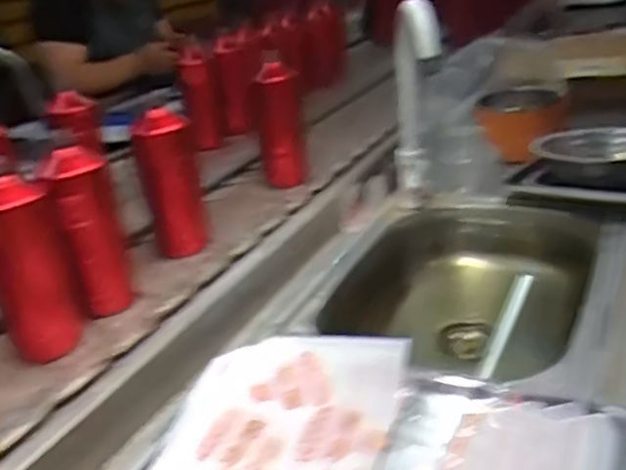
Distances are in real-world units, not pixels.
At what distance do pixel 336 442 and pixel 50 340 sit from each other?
33.4 cm

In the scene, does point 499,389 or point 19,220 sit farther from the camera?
point 19,220

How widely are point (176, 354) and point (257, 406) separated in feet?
0.574

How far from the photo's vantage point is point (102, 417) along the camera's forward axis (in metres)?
0.652

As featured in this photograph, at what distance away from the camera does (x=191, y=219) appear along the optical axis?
3.003ft

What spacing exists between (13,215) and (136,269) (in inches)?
7.70

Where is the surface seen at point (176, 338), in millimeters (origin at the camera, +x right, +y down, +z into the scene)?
(-157, 119, 755)

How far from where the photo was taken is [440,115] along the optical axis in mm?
1157

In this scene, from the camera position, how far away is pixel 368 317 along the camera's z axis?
3.616ft

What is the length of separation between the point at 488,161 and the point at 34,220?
0.682 meters

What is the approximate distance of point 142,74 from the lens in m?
1.641

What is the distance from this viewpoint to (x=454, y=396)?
589 millimetres

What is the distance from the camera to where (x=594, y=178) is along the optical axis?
0.894m

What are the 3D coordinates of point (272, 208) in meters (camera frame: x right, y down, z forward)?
(-0.062, -0.041, 1.010)

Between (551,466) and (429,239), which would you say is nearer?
(551,466)

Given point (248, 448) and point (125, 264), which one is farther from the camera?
point (125, 264)

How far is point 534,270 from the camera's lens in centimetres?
91.2

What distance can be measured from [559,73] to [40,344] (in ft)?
3.803

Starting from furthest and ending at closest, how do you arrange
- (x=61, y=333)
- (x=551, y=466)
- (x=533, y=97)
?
(x=533, y=97), (x=61, y=333), (x=551, y=466)

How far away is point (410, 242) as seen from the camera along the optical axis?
1.014 metres

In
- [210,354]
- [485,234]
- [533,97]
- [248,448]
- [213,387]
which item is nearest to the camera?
[248,448]

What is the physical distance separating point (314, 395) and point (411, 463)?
12.0 cm

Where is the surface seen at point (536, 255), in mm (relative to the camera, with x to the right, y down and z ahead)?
(335, 31, 983)
